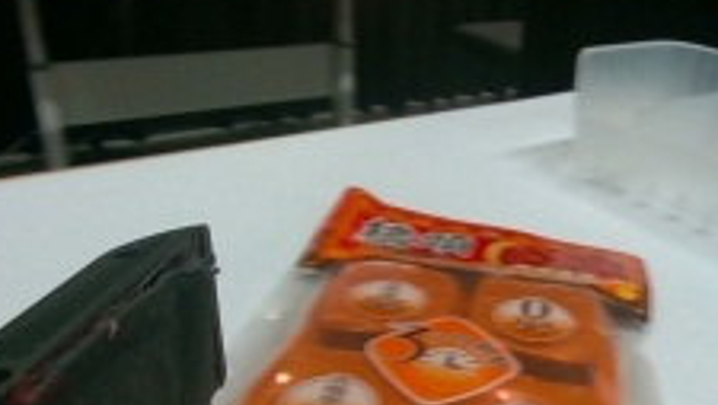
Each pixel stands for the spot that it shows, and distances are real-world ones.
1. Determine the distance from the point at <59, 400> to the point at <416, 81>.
274.2 centimetres
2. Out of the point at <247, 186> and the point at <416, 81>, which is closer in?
the point at <247, 186>
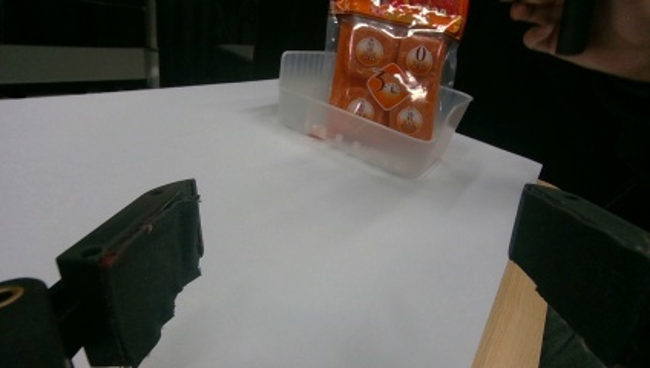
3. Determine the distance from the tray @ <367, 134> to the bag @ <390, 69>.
8.7 centimetres
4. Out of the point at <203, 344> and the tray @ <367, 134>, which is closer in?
the point at <203, 344>
